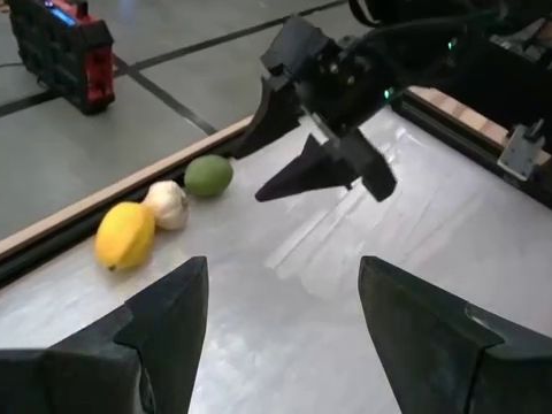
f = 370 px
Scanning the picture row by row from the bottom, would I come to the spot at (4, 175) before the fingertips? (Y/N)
N
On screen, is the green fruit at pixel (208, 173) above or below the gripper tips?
above
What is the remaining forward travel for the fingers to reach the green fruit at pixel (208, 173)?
around 298 millimetres
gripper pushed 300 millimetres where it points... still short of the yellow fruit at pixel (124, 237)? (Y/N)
N
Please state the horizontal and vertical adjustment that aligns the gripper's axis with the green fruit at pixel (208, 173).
left by 56 millimetres; down by 44 millimetres
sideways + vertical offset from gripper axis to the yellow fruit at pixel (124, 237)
left by 118 millimetres; down by 75 millimetres
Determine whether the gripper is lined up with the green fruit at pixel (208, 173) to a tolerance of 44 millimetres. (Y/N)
N
